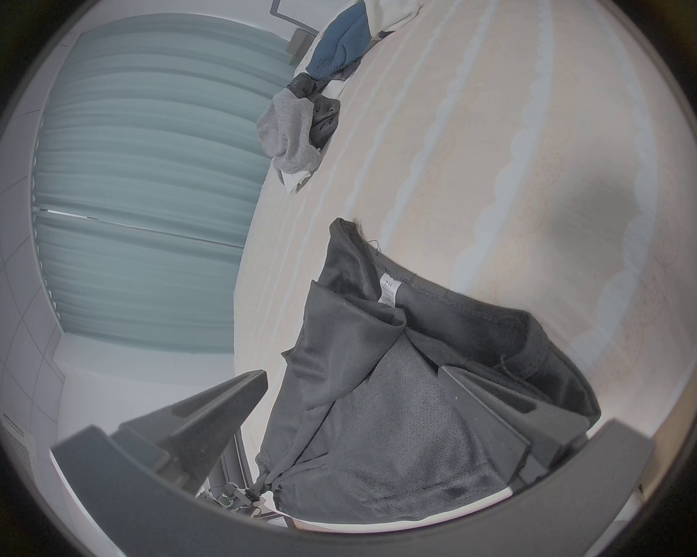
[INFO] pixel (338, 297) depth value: 150mm.
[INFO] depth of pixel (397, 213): 149mm.
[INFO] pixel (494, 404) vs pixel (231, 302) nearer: Pixel (494, 404).
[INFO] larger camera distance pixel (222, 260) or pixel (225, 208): Pixel (222, 260).
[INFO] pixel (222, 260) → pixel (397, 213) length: 1776mm.
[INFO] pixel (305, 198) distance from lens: 329mm.
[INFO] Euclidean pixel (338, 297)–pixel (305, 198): 252mm.
